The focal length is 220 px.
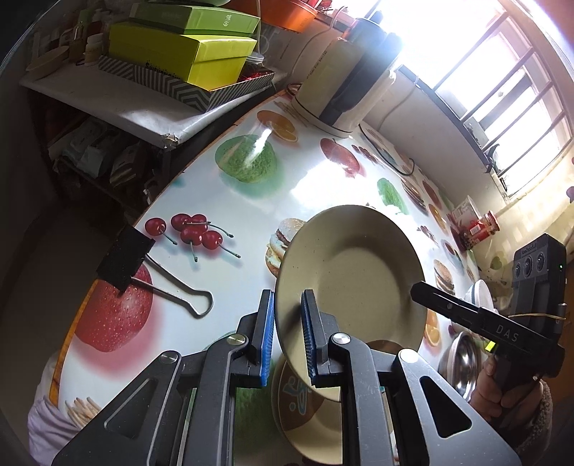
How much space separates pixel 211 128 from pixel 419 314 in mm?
358

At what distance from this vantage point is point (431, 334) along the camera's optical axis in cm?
25.7

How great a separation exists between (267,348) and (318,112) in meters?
0.395

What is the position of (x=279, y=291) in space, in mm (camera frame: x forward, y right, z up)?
(121, -3, -29)

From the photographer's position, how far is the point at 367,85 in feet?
0.799

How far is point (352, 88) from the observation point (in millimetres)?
255

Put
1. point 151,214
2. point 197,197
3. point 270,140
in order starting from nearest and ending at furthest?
1. point 151,214
2. point 197,197
3. point 270,140

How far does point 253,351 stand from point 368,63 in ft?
1.138

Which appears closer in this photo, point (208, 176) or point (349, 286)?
point (349, 286)

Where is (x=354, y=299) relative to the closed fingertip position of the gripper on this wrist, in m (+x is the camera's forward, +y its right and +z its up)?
(0.020, 0.050, -0.007)

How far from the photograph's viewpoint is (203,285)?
0.537ft

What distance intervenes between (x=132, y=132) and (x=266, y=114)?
0.209 m

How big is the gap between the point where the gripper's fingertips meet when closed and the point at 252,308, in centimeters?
5.4

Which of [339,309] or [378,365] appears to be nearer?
[378,365]

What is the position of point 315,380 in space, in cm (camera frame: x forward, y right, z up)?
(6.6, 1.0, -4.9)

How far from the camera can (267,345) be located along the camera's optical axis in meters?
0.082

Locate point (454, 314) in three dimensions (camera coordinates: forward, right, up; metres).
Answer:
(0.131, 0.136, -0.059)

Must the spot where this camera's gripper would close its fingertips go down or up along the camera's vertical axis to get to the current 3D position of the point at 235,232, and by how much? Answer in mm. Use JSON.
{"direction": "up", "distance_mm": 42}

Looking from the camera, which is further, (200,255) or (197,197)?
(197,197)

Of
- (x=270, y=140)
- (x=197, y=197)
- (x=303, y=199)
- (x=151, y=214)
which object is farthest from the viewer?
(x=270, y=140)

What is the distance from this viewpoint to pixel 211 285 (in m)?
0.167

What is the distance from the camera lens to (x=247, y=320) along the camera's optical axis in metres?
0.094

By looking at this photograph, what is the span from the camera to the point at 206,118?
26.3 centimetres

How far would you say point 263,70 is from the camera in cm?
36.7

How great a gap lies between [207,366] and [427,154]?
78.0 centimetres

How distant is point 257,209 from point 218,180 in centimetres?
5.2

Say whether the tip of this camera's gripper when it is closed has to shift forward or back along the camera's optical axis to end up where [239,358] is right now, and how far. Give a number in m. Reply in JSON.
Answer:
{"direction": "back", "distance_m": 0.057}
